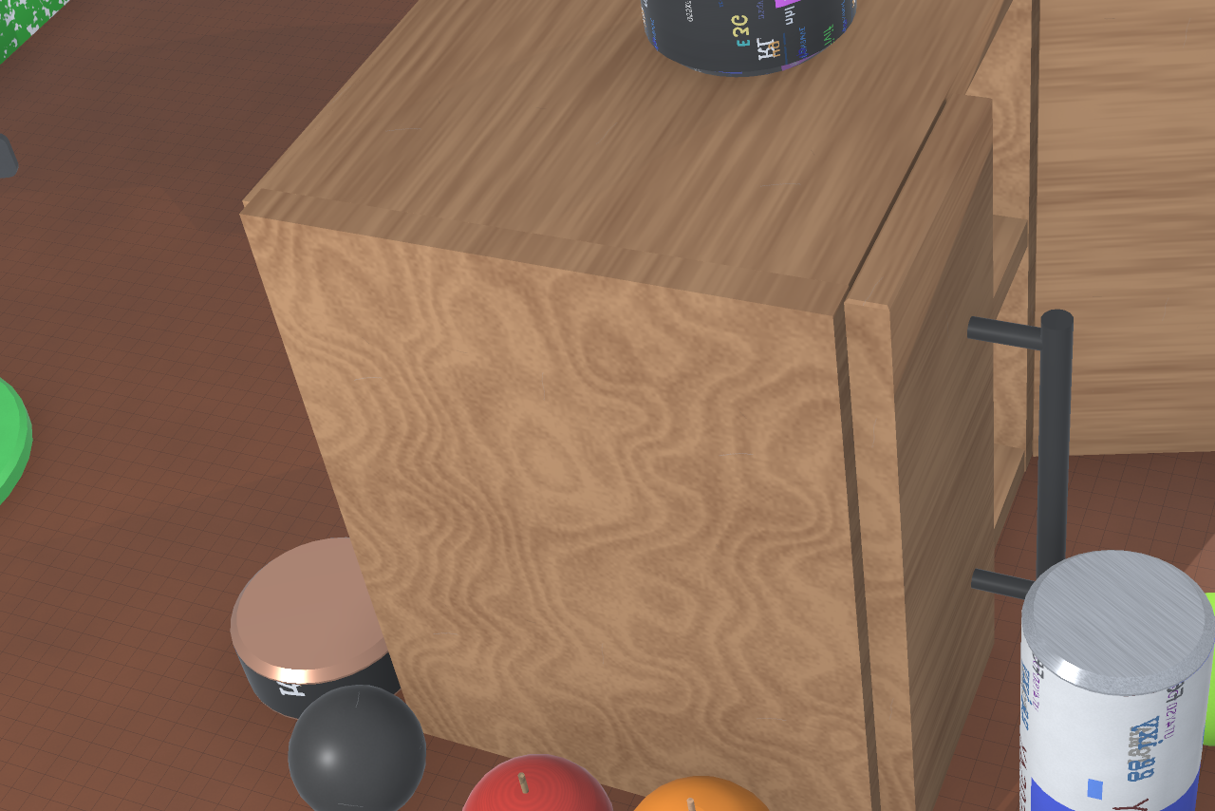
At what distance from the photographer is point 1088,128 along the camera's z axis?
758mm

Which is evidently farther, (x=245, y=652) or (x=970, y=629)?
(x=245, y=652)

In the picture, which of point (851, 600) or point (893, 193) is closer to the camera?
point (893, 193)

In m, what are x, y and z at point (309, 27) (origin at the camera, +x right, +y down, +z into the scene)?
(-0.201, -0.255, 1.275)

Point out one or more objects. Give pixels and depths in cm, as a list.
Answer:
- ball (357,751): 75.4 cm

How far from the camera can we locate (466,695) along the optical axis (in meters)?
0.785

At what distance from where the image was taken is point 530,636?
2.409 ft

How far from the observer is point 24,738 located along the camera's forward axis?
0.851m

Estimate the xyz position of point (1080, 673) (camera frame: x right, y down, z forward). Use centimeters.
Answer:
(16.2, 9.2, 64.6)

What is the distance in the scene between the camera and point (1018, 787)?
0.758m

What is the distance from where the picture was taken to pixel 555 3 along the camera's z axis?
0.703 meters

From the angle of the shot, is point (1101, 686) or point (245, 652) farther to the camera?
point (245, 652)

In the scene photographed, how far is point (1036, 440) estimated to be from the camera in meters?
0.879

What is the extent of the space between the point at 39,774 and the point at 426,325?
337 millimetres

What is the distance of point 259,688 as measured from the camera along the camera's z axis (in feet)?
2.724

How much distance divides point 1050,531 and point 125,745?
41.6cm

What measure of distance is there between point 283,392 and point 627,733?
33.6cm

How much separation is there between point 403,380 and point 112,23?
2.492ft
